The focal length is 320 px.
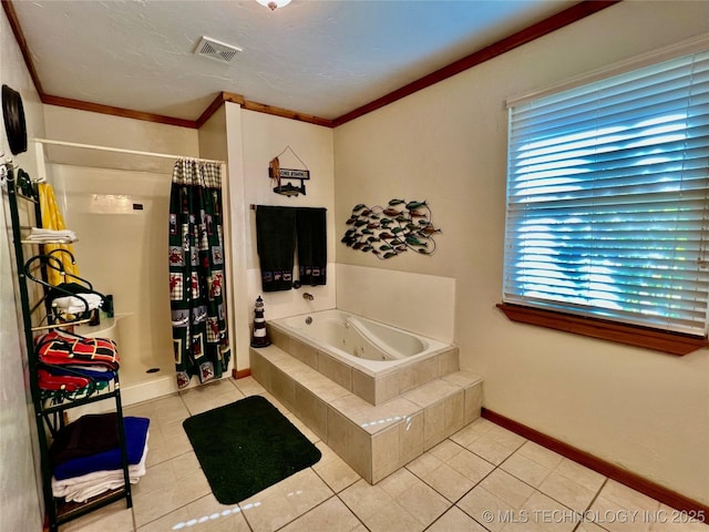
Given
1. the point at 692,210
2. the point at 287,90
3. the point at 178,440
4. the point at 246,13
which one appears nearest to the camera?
the point at 692,210

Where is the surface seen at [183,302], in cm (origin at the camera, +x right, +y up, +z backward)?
(-137, -29, -261)

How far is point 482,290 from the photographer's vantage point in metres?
2.25

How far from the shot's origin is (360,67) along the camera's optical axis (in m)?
2.31

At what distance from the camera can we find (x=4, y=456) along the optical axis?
1011 millimetres

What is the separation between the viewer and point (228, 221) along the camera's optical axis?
285 cm

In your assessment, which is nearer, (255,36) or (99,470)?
(99,470)

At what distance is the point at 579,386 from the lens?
1.83 m

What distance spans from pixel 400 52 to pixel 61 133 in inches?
112

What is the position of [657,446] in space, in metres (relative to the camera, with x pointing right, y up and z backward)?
(1.48, -0.88, -1.59)

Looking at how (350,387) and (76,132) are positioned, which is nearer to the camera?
(350,387)

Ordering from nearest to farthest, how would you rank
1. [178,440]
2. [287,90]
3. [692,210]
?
[692,210]
[178,440]
[287,90]

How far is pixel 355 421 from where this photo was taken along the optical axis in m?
1.82

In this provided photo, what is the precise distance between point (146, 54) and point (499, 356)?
3.04 meters

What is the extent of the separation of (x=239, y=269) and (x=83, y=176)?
5.29 ft

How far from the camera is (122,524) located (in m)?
1.53

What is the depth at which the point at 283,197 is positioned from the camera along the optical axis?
3219mm

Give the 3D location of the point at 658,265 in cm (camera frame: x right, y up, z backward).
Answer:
(145, 0, -155)

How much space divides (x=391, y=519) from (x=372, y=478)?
0.22m

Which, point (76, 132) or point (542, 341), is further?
point (76, 132)

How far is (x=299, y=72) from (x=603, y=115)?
76.1 inches

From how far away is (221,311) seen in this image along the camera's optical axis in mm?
2795

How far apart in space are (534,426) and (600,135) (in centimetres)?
173
